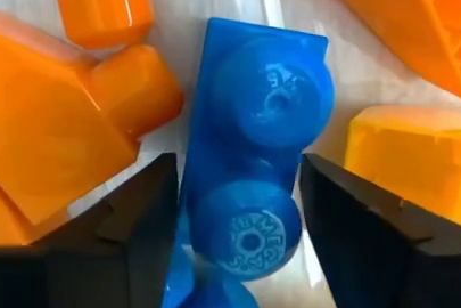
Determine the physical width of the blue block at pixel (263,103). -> I'd say 2.9 cm.
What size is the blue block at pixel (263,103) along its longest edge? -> I'd guess 6.3 cm.
